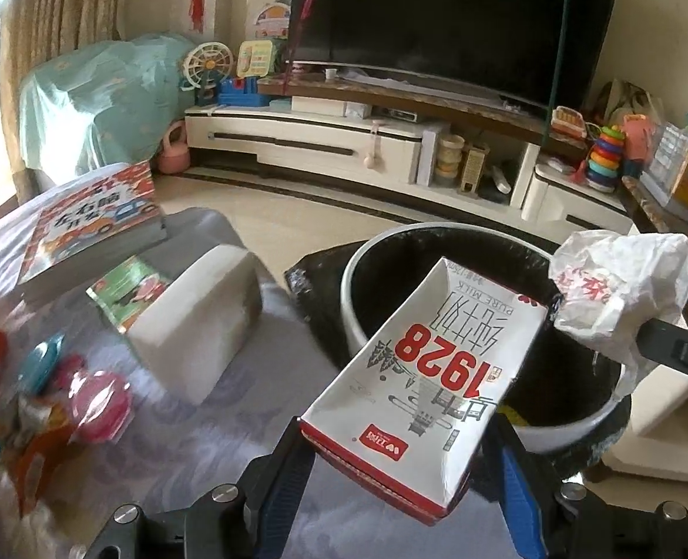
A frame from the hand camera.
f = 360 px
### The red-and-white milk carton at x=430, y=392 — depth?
4.0 in

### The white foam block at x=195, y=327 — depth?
6.5 in

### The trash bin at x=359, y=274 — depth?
9.4 in

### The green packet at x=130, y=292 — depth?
8.5 in

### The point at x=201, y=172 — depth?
62.1 in

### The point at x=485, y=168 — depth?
51.5 in

